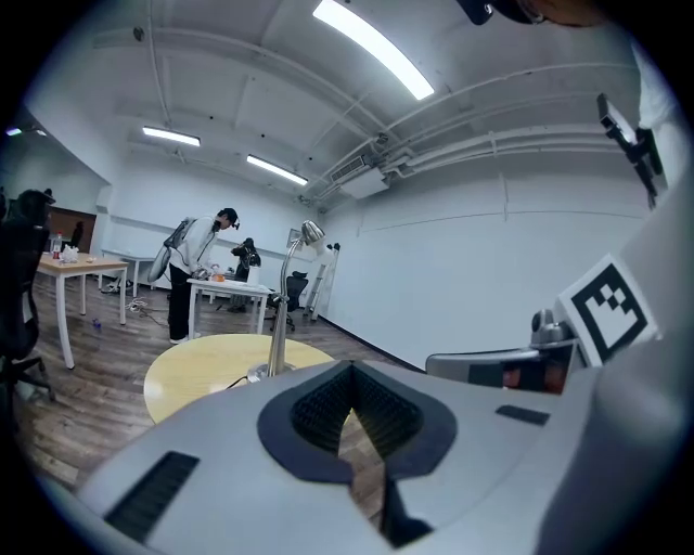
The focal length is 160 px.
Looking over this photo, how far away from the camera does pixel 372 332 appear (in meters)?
2.714

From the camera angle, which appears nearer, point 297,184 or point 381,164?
point 381,164

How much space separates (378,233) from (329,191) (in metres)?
1.705

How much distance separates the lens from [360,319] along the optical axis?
297.6cm

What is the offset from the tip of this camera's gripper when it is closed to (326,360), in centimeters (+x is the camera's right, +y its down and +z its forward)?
(-9.5, 26.8, 49.6)

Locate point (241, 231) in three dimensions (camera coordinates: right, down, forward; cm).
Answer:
(-264.7, -118.1, 352.0)

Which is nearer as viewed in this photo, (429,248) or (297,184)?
(429,248)

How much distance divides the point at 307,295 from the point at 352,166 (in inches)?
129.18

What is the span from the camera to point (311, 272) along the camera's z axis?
14.916 ft

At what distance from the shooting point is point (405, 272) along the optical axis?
2.412 m

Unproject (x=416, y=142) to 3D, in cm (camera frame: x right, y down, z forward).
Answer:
(100.2, -202.3, 189.4)

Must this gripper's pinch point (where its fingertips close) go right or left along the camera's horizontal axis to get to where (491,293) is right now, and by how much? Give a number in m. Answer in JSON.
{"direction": "right", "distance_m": 1.581}

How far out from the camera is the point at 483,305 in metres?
1.538

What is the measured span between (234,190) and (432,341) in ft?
16.807

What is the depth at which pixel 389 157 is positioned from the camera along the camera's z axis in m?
2.222

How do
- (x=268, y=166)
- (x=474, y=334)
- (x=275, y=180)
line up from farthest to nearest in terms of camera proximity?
(x=275, y=180) → (x=268, y=166) → (x=474, y=334)

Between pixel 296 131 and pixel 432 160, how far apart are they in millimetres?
2344

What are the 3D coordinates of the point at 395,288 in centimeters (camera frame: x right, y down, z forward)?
(72.7, 15.1, 251.2)

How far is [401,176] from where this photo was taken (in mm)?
2185

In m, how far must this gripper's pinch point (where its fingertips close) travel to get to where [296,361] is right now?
0.547

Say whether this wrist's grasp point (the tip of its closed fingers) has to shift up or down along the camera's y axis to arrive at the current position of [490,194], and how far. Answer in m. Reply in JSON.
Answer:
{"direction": "up", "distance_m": 1.127}

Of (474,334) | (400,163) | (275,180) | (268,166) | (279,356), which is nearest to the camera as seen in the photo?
(279,356)

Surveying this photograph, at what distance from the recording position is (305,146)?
259.8 cm

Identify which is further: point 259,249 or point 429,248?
point 259,249

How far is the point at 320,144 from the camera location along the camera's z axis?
253.4 centimetres

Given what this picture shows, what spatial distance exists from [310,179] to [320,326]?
3.345m

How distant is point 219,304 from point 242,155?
3.332m
